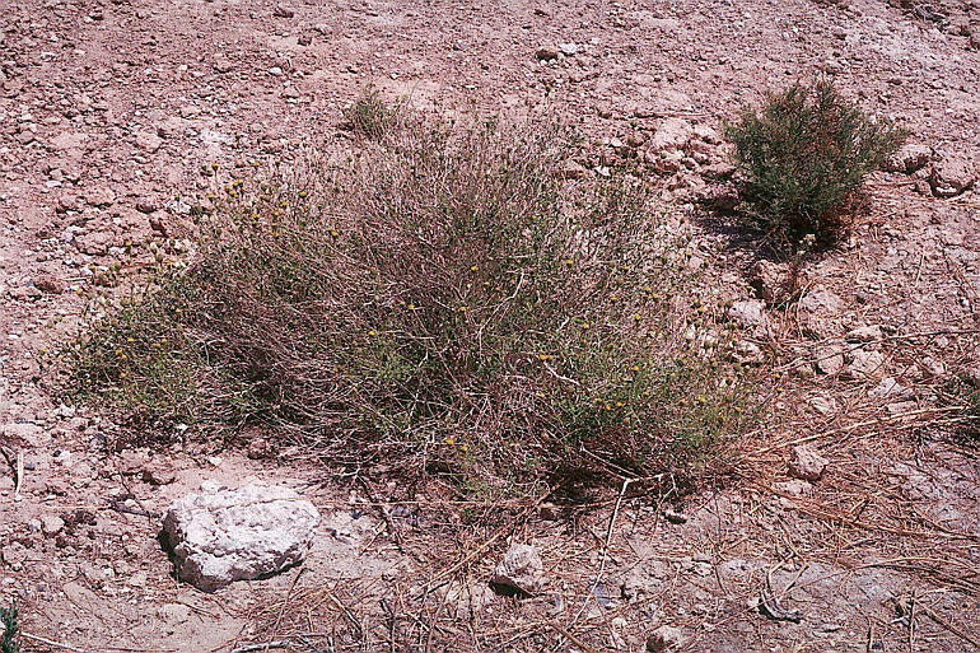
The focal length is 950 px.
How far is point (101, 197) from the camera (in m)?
4.348
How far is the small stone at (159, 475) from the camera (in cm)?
334.8
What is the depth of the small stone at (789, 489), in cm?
334.0
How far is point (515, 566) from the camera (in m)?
2.941
